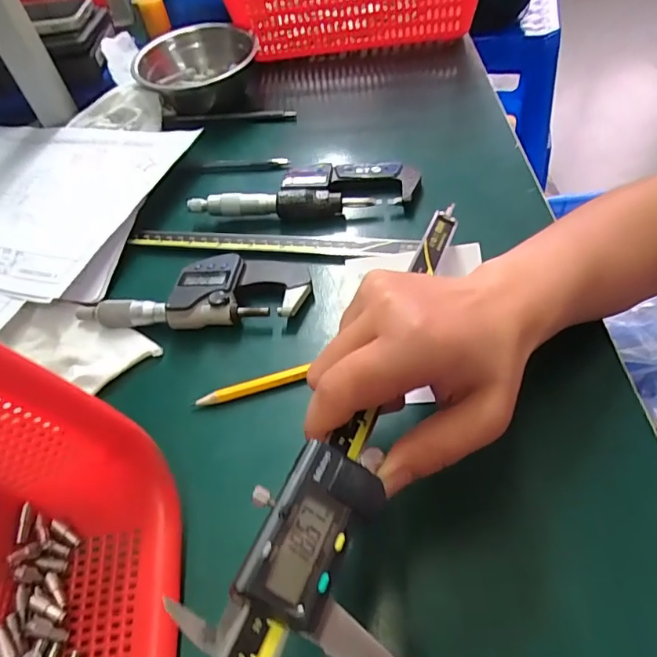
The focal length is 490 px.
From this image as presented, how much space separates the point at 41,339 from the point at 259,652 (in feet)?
0.913

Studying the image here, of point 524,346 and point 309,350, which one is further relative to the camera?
point 309,350

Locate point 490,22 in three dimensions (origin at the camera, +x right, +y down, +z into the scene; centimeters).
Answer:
(34.2, -64.7, 103.4)

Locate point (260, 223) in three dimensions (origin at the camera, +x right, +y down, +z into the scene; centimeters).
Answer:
(-5.5, -8.5, 39.6)

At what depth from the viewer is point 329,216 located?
0.384m

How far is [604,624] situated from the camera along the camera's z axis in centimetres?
22.3

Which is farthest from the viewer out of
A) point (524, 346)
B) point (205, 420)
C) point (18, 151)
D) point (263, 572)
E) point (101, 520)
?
point (18, 151)

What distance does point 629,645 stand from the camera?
0.704 feet

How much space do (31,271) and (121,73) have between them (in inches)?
10.98

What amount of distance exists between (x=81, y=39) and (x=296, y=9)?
0.215 metres

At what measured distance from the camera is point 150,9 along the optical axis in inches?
21.81

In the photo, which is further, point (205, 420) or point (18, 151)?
point (18, 151)

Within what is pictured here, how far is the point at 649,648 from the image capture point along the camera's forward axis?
8.33 inches

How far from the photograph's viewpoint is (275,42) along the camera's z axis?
0.529 m

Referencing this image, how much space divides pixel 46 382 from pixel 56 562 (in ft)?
0.326

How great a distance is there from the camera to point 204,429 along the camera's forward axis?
286 millimetres

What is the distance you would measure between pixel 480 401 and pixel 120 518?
0.183 meters

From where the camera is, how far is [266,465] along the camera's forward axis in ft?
0.887

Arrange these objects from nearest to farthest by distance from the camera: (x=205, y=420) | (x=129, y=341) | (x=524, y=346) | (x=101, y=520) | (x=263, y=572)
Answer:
(x=263, y=572)
(x=524, y=346)
(x=101, y=520)
(x=205, y=420)
(x=129, y=341)

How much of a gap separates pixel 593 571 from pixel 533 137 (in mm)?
1328

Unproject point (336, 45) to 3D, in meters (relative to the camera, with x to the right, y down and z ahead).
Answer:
(0.009, -0.314, 0.542)

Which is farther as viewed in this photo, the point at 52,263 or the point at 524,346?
the point at 52,263

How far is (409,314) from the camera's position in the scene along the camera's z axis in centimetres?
18.9
